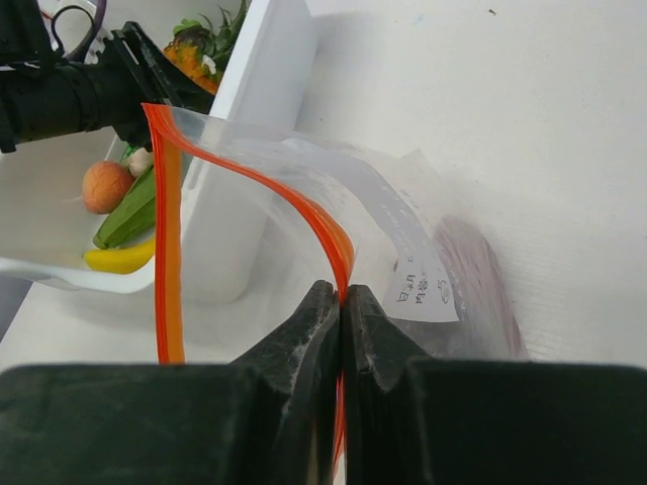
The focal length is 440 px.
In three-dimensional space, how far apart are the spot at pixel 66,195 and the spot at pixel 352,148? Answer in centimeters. 36.7 centimeters
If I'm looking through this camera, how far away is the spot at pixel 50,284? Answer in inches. 16.2 inches
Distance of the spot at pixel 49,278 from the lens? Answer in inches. 15.5 inches
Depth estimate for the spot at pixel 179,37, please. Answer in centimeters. 60.0 centimeters
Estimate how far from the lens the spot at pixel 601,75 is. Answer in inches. 15.5 inches
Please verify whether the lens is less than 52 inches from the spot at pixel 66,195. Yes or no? yes
